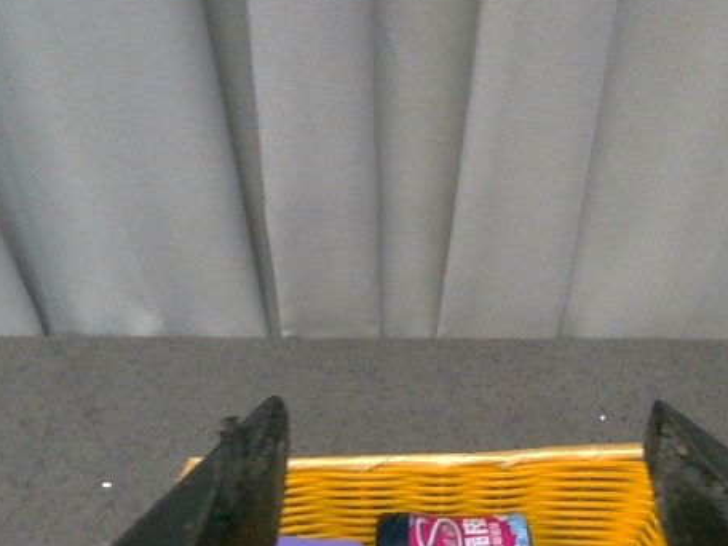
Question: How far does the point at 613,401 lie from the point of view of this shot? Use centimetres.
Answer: 44.7 cm

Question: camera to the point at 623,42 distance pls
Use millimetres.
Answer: 382 mm

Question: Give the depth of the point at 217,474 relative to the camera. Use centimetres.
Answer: 7.9 cm

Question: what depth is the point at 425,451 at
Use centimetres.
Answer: 41.6 cm

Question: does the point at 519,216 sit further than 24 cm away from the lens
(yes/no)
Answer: Yes

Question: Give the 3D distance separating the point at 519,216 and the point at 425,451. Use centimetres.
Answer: 17.1 cm

